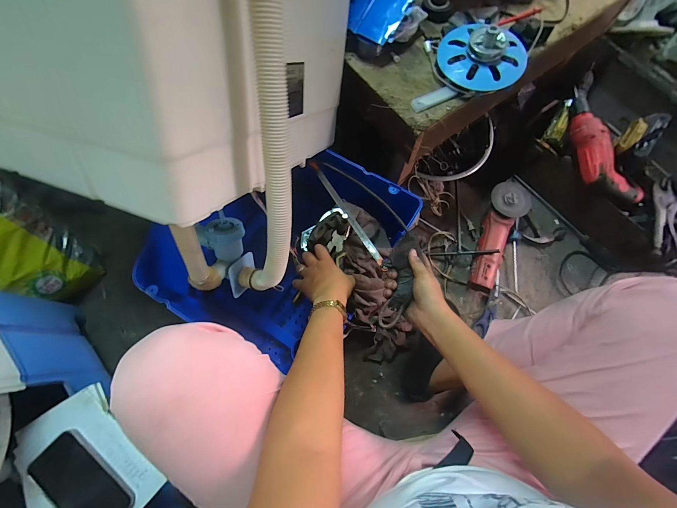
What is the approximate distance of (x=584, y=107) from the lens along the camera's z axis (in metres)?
0.70

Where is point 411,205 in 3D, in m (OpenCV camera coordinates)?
(0.146, -0.097, 0.587)

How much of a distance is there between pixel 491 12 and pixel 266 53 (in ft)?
1.76

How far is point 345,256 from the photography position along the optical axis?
22.82 inches

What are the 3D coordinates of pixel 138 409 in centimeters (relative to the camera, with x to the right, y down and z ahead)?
(-18.0, 13.9, 26.2)

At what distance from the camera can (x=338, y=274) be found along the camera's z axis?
523mm

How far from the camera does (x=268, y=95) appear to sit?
306mm

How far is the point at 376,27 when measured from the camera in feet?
1.71

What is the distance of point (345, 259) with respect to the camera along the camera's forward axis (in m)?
0.58

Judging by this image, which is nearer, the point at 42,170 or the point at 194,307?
the point at 42,170

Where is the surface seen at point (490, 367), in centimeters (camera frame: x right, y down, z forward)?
(19.1, 14.3, 36.7)

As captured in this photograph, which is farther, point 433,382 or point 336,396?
point 433,382

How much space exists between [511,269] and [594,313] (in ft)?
1.20

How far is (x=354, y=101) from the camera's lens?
32.75 inches

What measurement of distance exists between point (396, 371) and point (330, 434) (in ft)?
1.41

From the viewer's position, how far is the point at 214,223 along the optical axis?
0.44m

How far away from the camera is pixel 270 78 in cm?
30.0

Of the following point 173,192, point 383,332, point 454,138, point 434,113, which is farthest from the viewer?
point 454,138

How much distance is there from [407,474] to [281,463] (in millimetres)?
198

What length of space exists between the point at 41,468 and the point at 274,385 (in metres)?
0.45

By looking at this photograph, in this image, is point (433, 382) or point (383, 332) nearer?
point (433, 382)

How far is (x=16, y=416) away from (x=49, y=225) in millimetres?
392

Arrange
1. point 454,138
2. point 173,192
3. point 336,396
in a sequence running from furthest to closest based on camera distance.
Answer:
point 454,138 > point 336,396 > point 173,192
